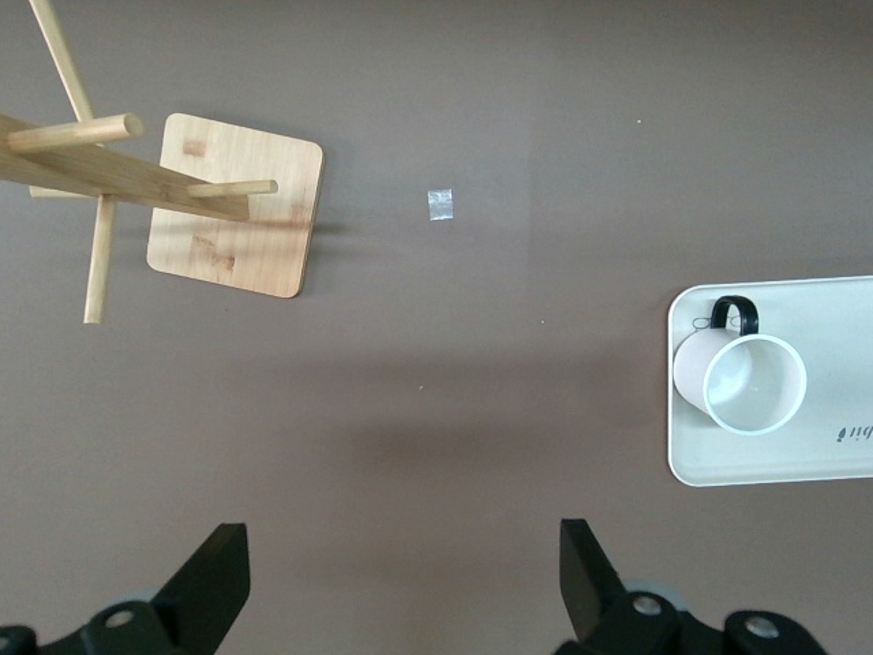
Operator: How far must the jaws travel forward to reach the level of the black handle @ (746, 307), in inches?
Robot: 13 inches ahead.
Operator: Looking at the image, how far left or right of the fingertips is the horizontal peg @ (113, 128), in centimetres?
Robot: 12 centimetres to the left, approximately.
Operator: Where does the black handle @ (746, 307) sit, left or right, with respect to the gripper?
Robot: Right!
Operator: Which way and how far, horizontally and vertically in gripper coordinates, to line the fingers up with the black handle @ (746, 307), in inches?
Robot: Shift 12 inches to the right and 2 inches up.
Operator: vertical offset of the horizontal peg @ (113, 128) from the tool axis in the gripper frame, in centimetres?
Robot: You'd move 14 centimetres up.
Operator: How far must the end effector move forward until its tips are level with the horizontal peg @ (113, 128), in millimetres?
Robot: Roughly 60 millimetres ahead of the tips.
